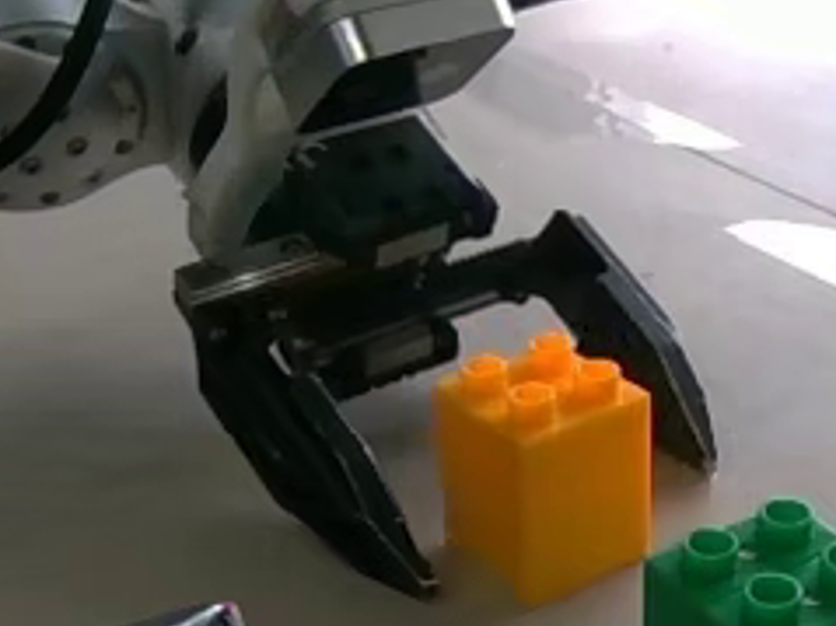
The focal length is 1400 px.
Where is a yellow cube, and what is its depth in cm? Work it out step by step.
Position in the image: (543, 435)
Edges: (540, 337), (550, 599)
Apparent size = √((550 − 540)² + (599 − 337)²) = 262 px
Physical size ≈ 5.2 cm
Distance from the camera = focal length × physical size ÷ apparent size = 1400 × 5.2 ÷ 262 = 27.8 cm
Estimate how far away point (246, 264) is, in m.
0.29
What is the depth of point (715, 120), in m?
0.55
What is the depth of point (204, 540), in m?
0.30
